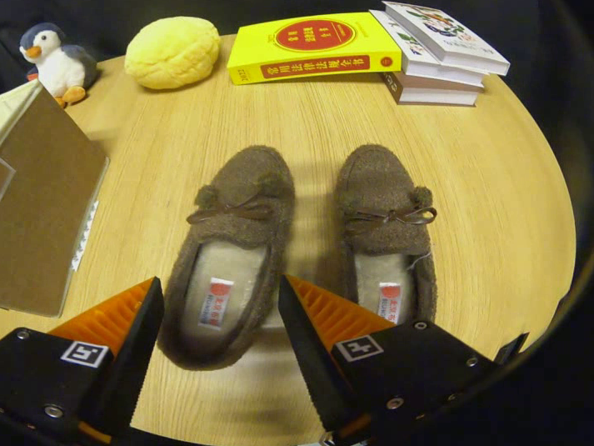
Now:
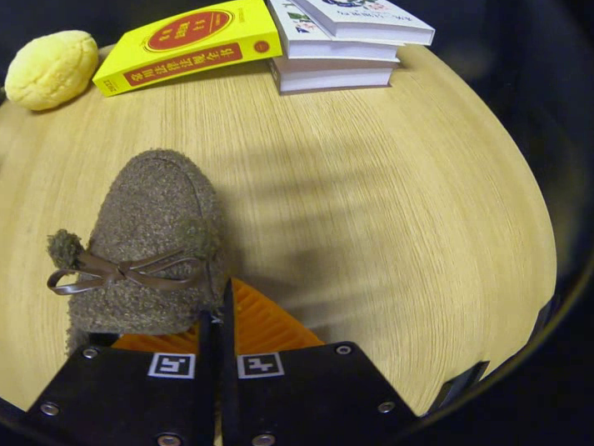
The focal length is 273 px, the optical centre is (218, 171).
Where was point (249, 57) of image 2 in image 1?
[375, 68]
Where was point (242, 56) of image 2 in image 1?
[370, 67]
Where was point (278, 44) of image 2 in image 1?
[399, 61]
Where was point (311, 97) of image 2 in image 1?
[421, 109]
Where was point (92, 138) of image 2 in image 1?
[232, 122]
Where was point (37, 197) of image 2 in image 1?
[172, 172]
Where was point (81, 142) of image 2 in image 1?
[219, 125]
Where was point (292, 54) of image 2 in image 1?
[409, 71]
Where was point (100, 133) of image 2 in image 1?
[240, 118]
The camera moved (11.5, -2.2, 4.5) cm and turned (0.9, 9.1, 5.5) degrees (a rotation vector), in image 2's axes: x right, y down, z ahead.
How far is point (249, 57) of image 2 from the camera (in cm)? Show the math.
Match in image 1: (375, 68)
Lens distortion: too large to triangulate
Depth ≈ 30.3 cm
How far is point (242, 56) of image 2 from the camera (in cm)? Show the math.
Match in image 1: (370, 67)
Lens distortion: too large to triangulate
Depth ≈ 30.4 cm
